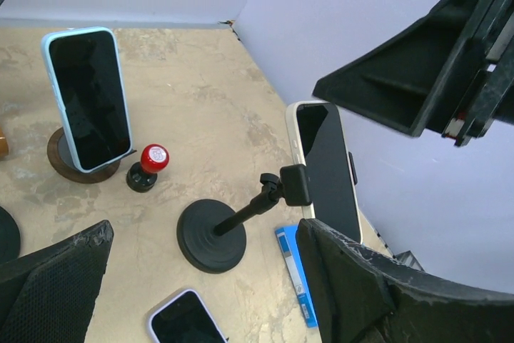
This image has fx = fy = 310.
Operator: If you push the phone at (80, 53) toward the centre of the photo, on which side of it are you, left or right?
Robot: left
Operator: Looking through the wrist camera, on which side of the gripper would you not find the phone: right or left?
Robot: right
